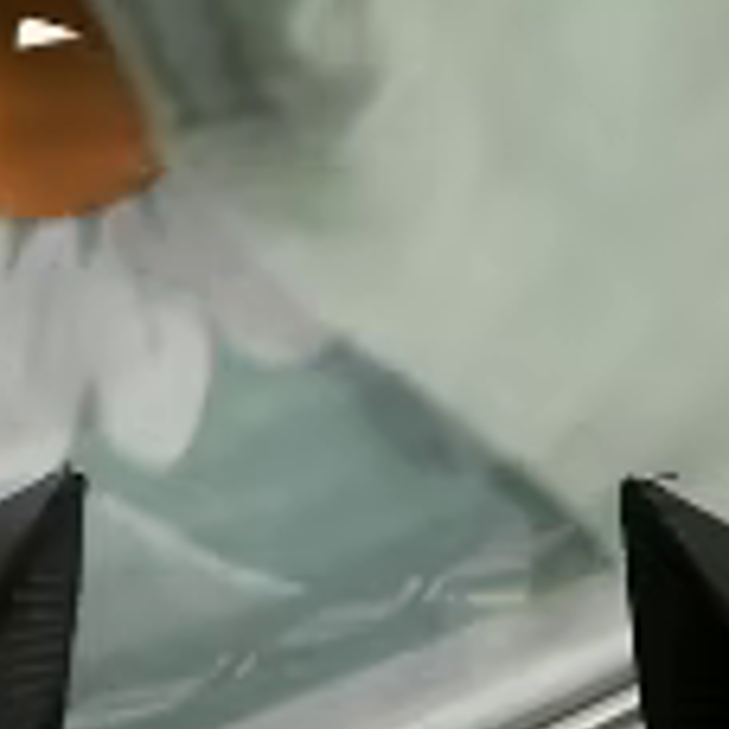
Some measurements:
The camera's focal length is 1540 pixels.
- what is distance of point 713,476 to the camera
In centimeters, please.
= 29.3
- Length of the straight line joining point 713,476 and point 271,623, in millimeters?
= 103
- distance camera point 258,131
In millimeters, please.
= 158
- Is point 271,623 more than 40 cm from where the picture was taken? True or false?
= False.
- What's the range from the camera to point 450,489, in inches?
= 9.3
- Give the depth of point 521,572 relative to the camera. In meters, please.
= 0.273
